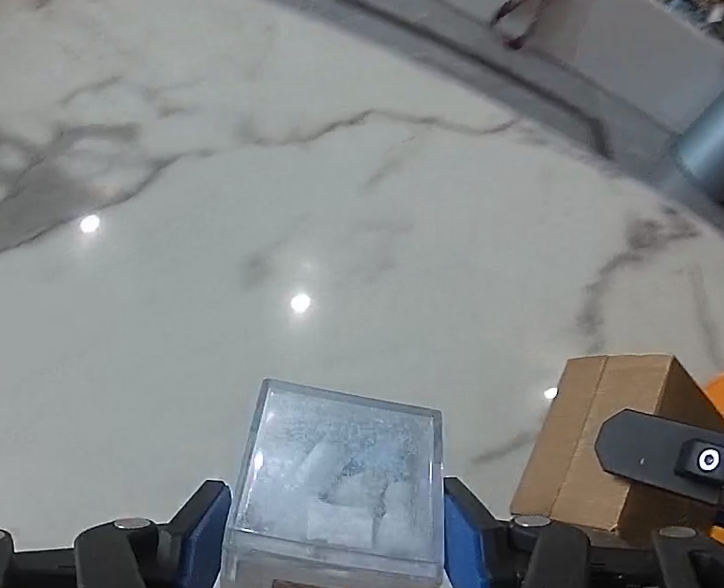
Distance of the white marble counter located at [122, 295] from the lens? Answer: 12.3 in.
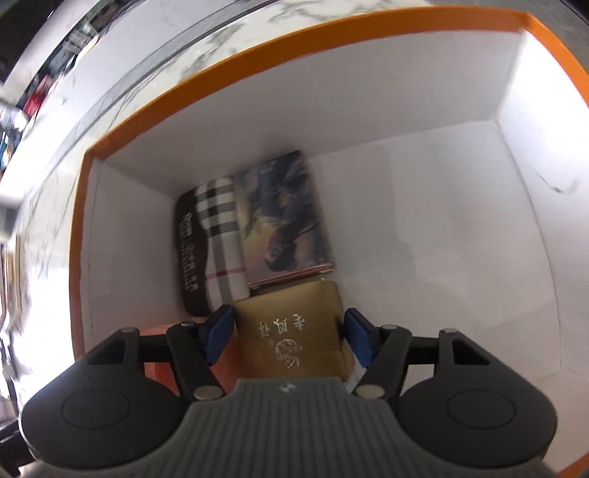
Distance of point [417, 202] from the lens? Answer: 7.7 in.
